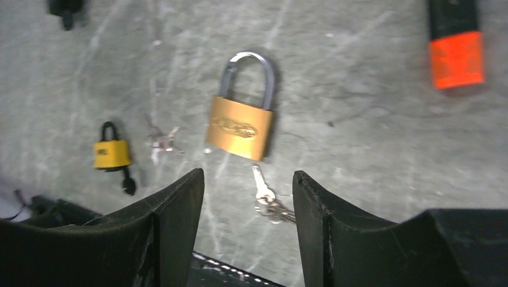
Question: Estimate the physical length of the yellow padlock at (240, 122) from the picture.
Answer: roughly 99mm

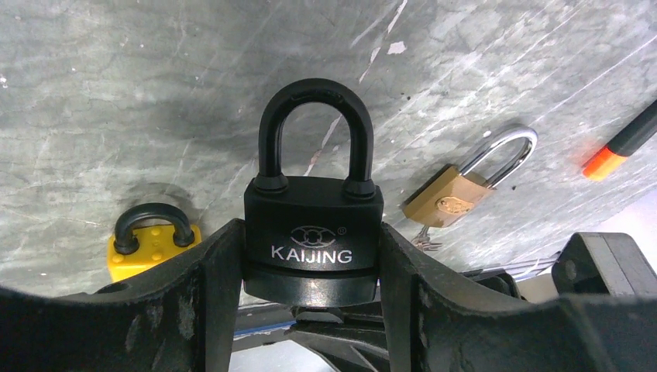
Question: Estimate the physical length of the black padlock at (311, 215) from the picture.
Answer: roughly 83mm

